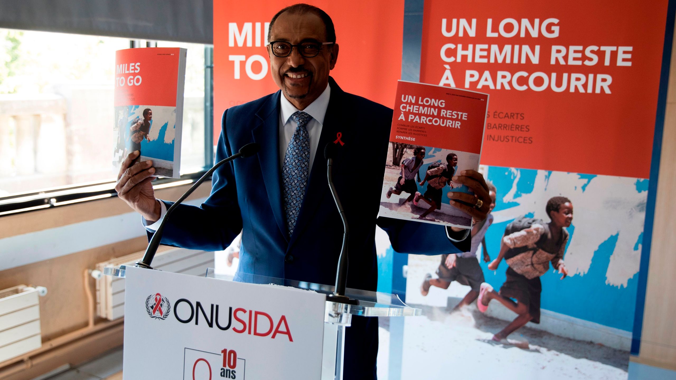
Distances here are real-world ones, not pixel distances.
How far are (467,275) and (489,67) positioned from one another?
1194 millimetres

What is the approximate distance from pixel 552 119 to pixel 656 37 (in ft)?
1.86

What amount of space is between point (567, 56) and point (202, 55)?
294 centimetres

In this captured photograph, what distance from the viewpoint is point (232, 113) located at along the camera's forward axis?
1.63m

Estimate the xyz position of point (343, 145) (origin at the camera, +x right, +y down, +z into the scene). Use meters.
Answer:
(0.02, -0.13, 1.47)

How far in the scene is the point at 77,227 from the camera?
3.21m

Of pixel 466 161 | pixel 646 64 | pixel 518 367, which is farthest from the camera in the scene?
pixel 518 367

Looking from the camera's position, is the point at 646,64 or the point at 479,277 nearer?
the point at 646,64

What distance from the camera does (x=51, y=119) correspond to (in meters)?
3.21

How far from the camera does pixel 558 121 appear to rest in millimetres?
2523

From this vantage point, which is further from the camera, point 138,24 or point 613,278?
point 138,24

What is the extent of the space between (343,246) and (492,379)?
2393mm

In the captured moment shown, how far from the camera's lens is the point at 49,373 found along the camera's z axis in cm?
308

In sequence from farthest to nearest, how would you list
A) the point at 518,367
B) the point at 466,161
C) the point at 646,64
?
the point at 518,367 > the point at 646,64 > the point at 466,161

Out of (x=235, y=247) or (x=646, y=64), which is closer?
(x=646, y=64)

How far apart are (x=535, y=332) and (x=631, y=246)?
28.1 inches

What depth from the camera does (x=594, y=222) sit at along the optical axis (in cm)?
262

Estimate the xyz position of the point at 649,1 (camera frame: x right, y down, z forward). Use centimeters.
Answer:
(145, -88, 230)

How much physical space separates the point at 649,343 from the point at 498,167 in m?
1.51

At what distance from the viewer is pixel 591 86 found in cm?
244

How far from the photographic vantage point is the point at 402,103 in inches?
47.6

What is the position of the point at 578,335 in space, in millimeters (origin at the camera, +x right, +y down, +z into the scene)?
(1349, 817, 2768)

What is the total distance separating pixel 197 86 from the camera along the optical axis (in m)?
4.25
